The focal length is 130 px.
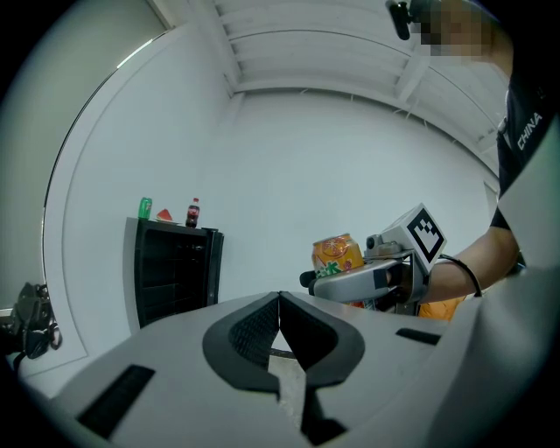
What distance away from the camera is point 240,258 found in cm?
101.4

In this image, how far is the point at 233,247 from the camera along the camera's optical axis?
103.8 cm

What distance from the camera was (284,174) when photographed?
3.497ft

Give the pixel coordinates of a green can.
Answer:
[146,209]

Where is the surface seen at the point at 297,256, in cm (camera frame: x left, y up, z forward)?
(-11.5, -24.4, 94.5)

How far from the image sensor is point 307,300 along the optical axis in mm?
89

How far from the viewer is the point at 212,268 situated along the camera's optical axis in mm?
670

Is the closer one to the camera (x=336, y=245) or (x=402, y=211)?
(x=336, y=245)

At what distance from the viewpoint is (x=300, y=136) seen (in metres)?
1.11

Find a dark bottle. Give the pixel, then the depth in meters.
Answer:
[193,213], 0.642 meters

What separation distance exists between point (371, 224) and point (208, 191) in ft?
4.75

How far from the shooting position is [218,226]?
1087 mm

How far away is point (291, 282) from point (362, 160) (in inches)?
46.01

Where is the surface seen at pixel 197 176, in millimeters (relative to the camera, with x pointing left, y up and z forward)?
(755, 426, 1033)

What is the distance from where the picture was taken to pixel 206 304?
0.63 metres

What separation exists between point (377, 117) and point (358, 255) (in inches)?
69.99

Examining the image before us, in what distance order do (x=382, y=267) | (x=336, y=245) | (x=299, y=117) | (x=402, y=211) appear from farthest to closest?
(x=299, y=117), (x=402, y=211), (x=336, y=245), (x=382, y=267)

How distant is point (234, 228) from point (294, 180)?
63.1 centimetres

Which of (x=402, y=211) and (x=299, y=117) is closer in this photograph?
(x=402, y=211)
